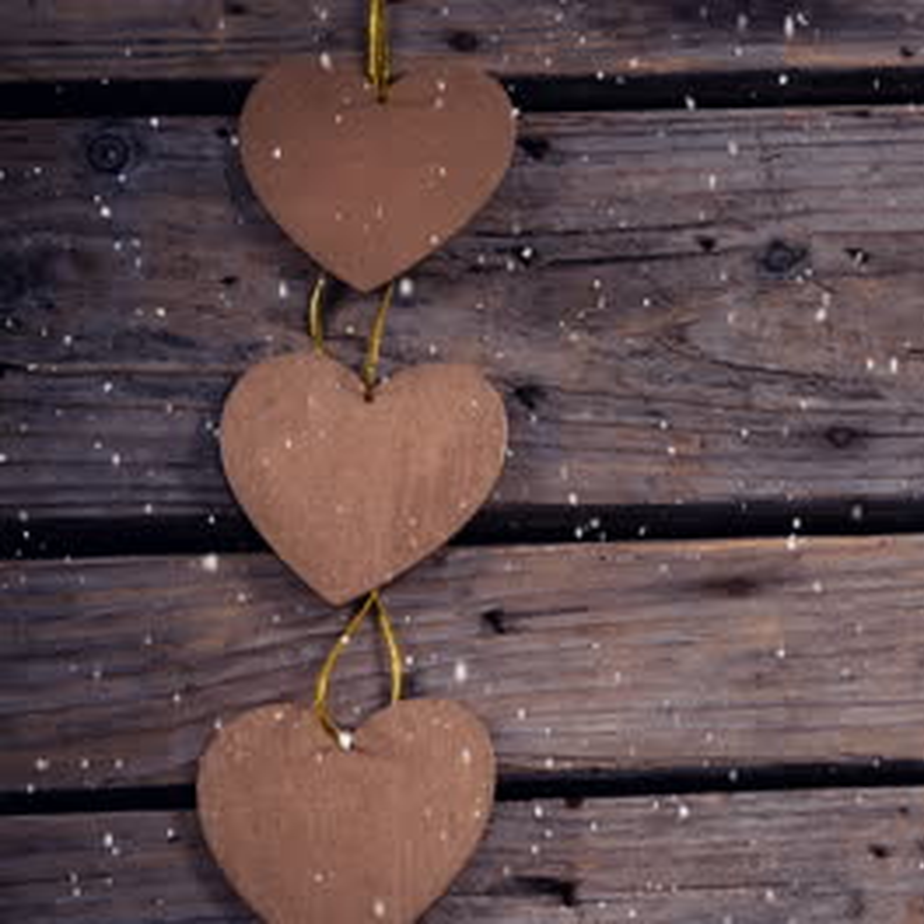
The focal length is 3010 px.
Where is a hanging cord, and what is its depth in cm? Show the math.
Pixel: (334, 656)
Opposite edges: (327, 729), (379, 593)
Size in pixels = sqrt((379 - 327)^2 + (729 - 593)^2) = 146 px
Real size ≈ 4.1 cm
Depth = focal length * real size / size in pixels = 3010 * 4.1 / 146 = 84.5 cm
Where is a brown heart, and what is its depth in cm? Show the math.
Pixel: (358, 463)
Opposite edges: (225, 470), (505, 453)
Size in pixels = sqrt((505 - 225)^2 + (470 - 453)^2) = 281 px
Real size ≈ 7.9 cm
Depth = focal length * real size / size in pixels = 3010 * 7.9 / 281 = 84.6 cm
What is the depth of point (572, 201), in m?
0.867
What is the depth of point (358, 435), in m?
0.848
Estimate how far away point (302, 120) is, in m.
0.851
